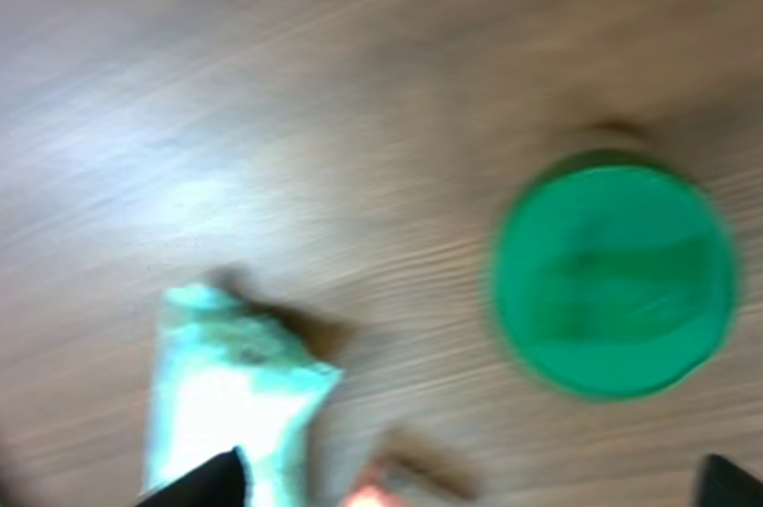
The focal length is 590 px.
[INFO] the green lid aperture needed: 6 cm
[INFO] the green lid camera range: 15 cm
